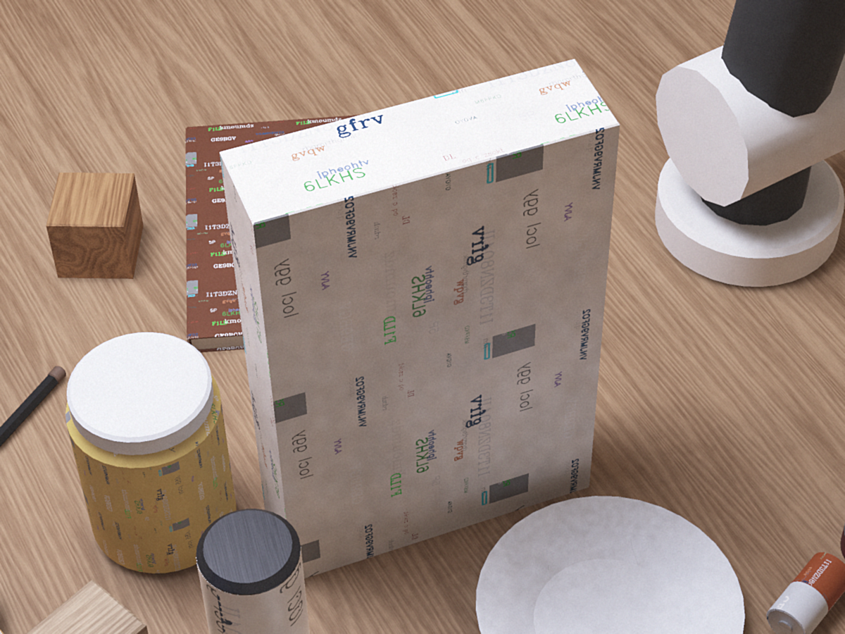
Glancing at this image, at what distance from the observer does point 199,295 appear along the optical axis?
1227 millimetres

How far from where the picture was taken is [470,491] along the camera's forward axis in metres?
1.090

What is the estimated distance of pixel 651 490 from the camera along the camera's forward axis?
1.131 meters

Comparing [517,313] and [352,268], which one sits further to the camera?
[517,313]

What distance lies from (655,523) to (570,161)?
0.882ft

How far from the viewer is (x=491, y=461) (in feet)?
3.533

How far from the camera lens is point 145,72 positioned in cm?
140.3

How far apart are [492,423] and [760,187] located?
0.853 feet

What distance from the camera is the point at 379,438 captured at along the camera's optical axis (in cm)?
102.3

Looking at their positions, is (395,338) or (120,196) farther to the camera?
(120,196)

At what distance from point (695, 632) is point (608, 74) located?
0.496 meters

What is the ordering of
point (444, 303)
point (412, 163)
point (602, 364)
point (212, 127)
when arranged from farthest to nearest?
point (212, 127) → point (602, 364) → point (444, 303) → point (412, 163)

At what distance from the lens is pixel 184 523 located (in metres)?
1.060

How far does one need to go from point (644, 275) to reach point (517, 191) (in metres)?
0.346

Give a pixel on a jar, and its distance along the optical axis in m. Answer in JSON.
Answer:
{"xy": [149, 449], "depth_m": 1.010}

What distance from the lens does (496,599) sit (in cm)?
106.1

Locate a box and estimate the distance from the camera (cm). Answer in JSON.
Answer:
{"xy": [425, 308], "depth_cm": 96.1}

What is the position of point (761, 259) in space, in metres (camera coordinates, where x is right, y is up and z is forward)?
(0.222, 0.038, 1.220)

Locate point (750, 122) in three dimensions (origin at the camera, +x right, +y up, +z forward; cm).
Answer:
(20.2, 12.0, 114.8)
